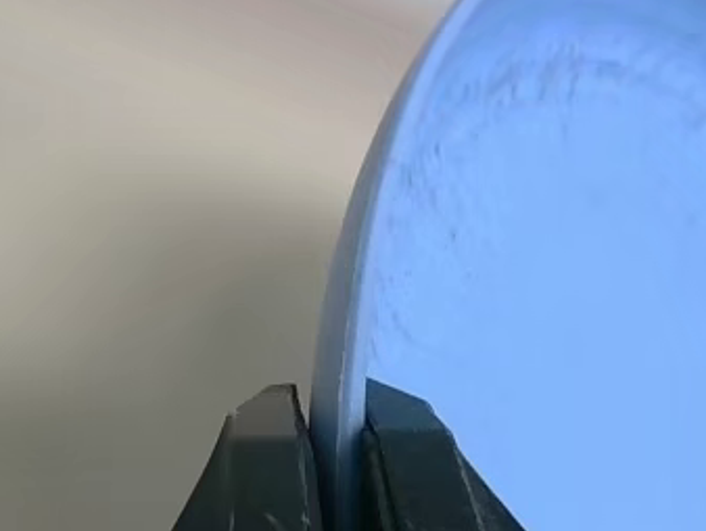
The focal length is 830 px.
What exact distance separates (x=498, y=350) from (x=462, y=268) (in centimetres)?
1.4

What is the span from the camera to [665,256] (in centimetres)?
16.9

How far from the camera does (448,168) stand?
0.131 m

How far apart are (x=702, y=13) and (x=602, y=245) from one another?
2.28 inches

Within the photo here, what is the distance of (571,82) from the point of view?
0.158 m

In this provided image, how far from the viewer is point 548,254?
0.144 m

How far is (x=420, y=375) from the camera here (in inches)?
4.60

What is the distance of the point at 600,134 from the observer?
0.533 ft

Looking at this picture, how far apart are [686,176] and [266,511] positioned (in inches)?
5.51

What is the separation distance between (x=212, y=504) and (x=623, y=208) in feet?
0.383

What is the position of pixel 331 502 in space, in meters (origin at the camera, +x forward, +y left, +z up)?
(0.079, 0.002, -0.023)

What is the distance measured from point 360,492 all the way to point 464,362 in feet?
0.162

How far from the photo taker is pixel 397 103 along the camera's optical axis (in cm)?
11.3

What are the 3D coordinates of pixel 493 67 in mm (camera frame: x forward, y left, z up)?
(141, -22, 32)

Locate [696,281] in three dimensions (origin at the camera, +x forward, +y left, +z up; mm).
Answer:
(174, -68, -4)

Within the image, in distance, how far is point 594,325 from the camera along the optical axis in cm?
14.8

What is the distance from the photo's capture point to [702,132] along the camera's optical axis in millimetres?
187
